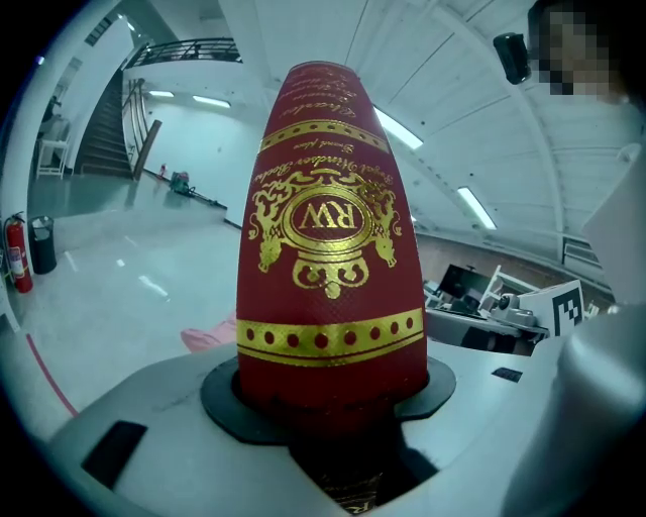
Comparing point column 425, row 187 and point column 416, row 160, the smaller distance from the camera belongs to point column 416, row 160.
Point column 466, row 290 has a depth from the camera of 2.93 m.
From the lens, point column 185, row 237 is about 1.67 m away.
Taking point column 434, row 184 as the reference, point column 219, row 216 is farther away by 0.43 m.
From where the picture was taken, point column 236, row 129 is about 2.59 m away.
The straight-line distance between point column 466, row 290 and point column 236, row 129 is 6.68 m.
